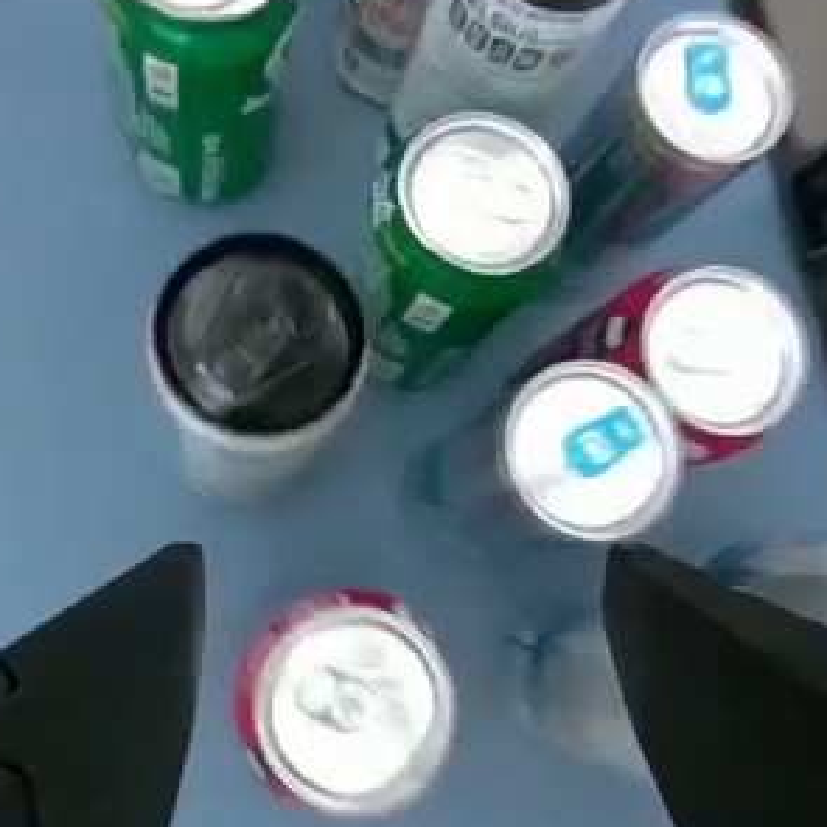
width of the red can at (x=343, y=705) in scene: 5.6 cm.
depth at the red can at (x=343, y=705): 24.2 cm.
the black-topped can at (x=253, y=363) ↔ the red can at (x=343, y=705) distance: 9.4 cm.
